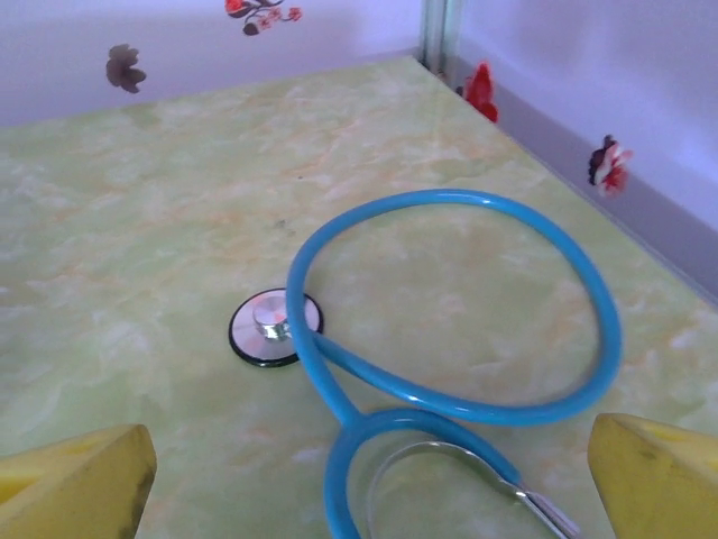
Q1. For this photo, is the surface at [517, 374] or the surface at [549, 510] closer to the camera?
A1. The surface at [549, 510].

Q2. For this photo, is the surface at [404, 166] or the surface at [334, 399] closer to the camera?
A2. The surface at [334, 399].

Q3. For this photo, is the surface at [17, 353] or the surface at [300, 189] closer to the camera?
A3. The surface at [17, 353].

Q4. Camera distance of the surface at [687, 128]? Use mm. A rough figure will do.
A4. 275 millimetres.

Q5. How far are the surface at [549, 510] and the surface at [334, 399] from each other? Use mm. A rough figure will do.
A5. 86 millimetres.

Q6. What's the spatial distance between the surface at [517, 374] and the surface at [17, 353]? Use mm. A rough figure will do.
A6. 237 millimetres.

